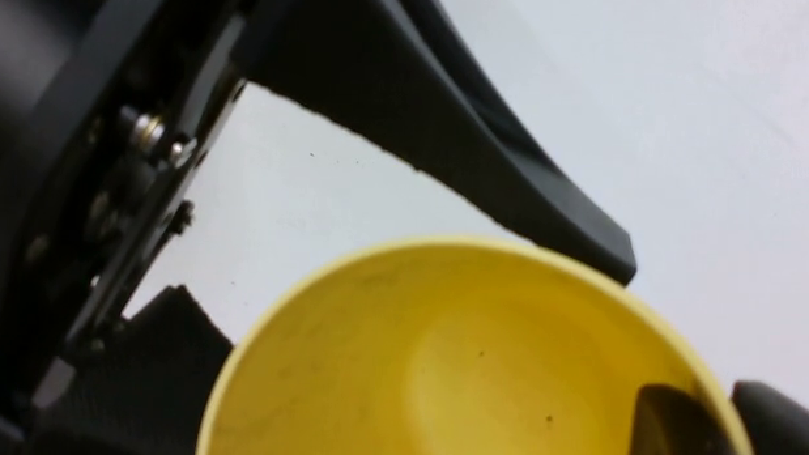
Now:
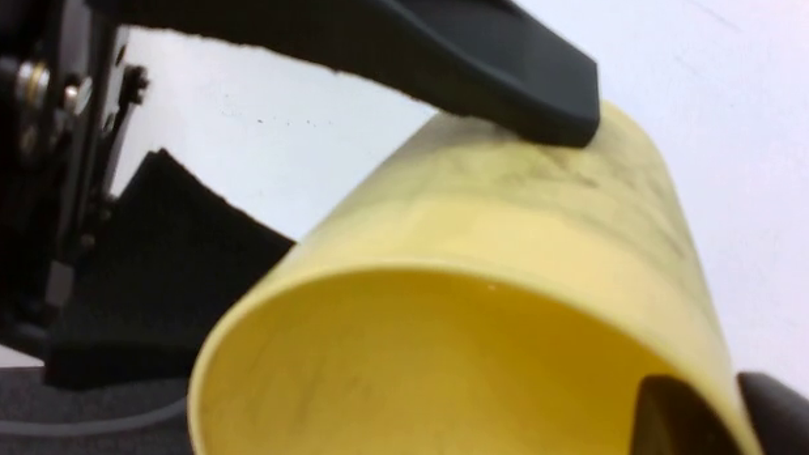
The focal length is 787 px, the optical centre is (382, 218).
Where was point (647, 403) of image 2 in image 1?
on the gripper
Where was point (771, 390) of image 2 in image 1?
on the gripper
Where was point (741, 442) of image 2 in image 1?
on the gripper
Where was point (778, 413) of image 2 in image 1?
on the gripper
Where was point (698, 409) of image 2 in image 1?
on the gripper
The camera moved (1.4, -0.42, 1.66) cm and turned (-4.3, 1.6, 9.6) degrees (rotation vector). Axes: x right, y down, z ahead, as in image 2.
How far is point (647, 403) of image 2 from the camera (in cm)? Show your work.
In image 1: it moves with the camera, so can't triangulate
Depth by eye: about 10.8 cm
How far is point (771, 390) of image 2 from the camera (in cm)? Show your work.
In image 1: it moves with the camera, so can't triangulate
Depth by eye: about 10.8 cm
